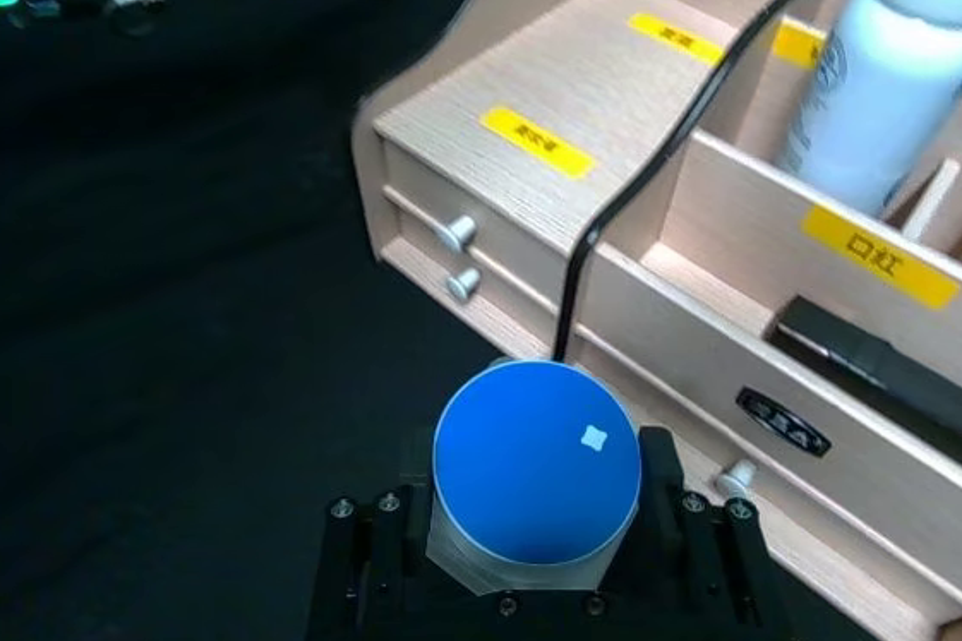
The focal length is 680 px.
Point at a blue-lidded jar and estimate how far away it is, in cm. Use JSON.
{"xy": [535, 455], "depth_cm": 15.2}
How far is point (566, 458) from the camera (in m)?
0.151
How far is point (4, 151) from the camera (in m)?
0.375
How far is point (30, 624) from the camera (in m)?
0.228
